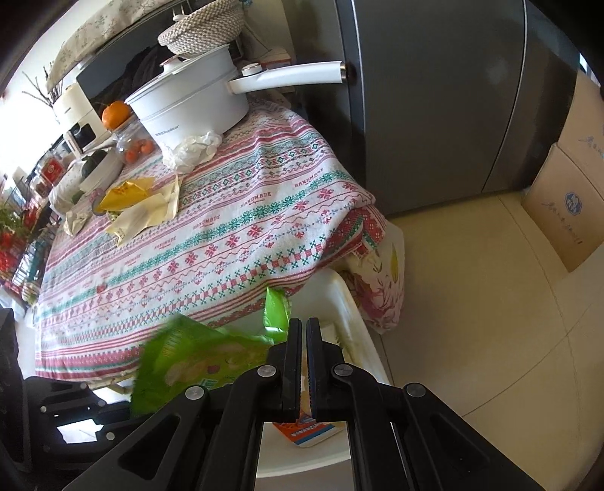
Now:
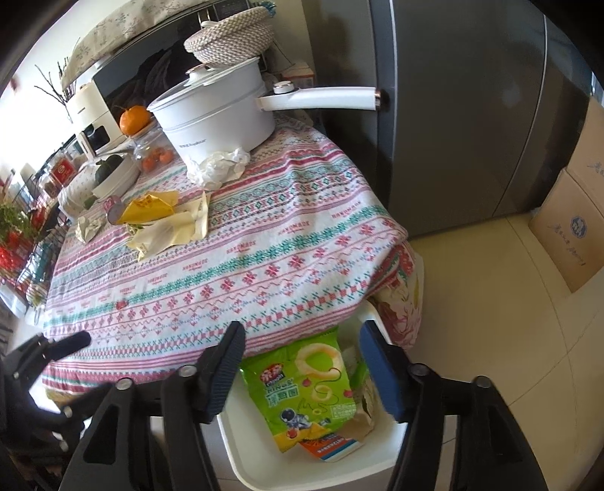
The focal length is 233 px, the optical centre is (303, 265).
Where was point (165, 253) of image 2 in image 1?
[140, 235]
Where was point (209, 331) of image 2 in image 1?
[172, 304]
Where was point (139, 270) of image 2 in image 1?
[117, 254]
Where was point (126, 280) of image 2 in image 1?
[106, 265]
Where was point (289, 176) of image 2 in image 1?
[256, 152]
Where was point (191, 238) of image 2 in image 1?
[163, 219]
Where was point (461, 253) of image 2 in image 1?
[449, 231]
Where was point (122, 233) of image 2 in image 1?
[105, 222]
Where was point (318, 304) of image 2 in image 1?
[271, 267]
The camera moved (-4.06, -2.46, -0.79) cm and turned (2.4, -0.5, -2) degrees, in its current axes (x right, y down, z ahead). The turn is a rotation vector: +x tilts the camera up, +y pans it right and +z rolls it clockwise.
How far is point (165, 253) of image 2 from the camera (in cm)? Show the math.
Match in image 1: (140, 235)
Lens distortion: too large to triangulate
Estimated depth ~ 31.1 cm
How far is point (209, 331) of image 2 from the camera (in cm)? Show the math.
Match in image 1: (172, 304)
Lens distortion: too large to triangulate
Estimated depth ~ 22.9 cm
